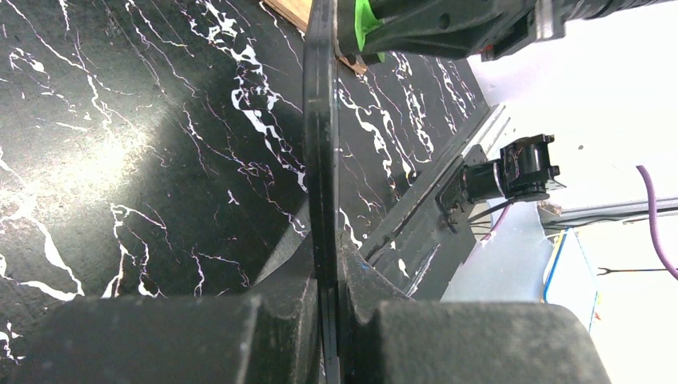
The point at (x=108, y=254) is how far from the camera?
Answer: roughly 24.2 cm
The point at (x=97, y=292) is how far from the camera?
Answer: roughly 23.3 cm
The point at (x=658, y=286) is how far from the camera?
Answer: roughly 251.9 cm
